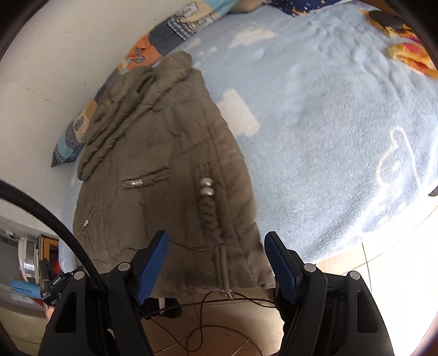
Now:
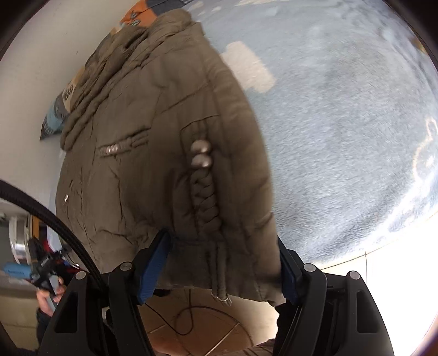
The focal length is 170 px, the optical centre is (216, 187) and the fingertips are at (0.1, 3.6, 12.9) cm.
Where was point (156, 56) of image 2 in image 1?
[167, 106]
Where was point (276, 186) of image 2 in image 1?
[262, 206]
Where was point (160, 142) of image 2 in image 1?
[178, 179]
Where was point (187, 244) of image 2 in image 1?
[198, 250]
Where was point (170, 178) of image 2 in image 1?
[185, 204]
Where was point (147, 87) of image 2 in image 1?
[163, 134]
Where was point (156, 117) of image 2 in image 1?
[173, 160]
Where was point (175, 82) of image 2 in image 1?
[185, 133]
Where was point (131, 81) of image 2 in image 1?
[147, 126]
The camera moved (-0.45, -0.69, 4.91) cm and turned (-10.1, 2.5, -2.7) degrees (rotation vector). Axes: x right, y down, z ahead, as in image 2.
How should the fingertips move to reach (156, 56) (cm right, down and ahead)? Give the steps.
Match in image 1: (167, 106)
Lens distortion: too large to triangulate
Depth ≈ 15.4 cm
Right of the camera ≈ -7.5 cm
Down from the camera ≈ -16.3 cm
Offset = (right, down, depth) − fingertips = (-7.5, -16.3, 15.4) − (0.1, 3.6, 12.9) = (-7.6, -19.9, 2.5) cm
Between the fingers? no
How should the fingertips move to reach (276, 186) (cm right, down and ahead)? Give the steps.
Match in image 1: (262, 206)
Lens distortion: small
With the camera's turn undone = (262, 206) rotated by (10.1, -2.5, 2.7) degrees = (254, 178)
Disparity in x = 254 − 276 = -22 px
Pixels from centre = 254 − 216 = 38 px
Depth = (focal length × move right − pixels from centre × move ahead) ÷ disparity = (170 × (-0.45) − 38 × 4.91) ÷ (-22) = (-76.5 − 186.58) ÷ (-22) = -263.08 ÷ (-22) = 12.0 cm
Right of the camera ≈ 4.4 cm
Down from the camera ≈ -0.1 cm
Offset = (right, down, depth) − fingertips = (4.4, -0.1, 12.0) − (0.1, 3.6, 12.9) = (4.3, -3.7, -0.9) cm
Between the fingers? no
